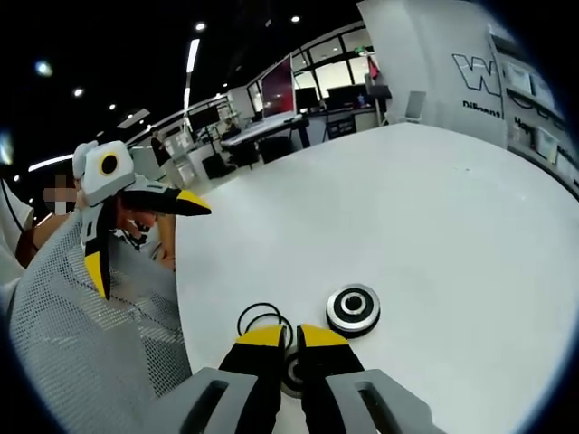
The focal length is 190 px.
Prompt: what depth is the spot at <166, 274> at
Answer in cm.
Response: 24.4 centimeters.

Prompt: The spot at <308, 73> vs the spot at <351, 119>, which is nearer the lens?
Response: The spot at <351, 119>.

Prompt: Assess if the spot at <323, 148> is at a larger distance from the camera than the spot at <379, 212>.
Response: Yep.

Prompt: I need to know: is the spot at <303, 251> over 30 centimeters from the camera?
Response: Nope.

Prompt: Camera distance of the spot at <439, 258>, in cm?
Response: 16.0 centimeters.

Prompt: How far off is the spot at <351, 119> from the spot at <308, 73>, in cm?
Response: 249.6 centimeters.

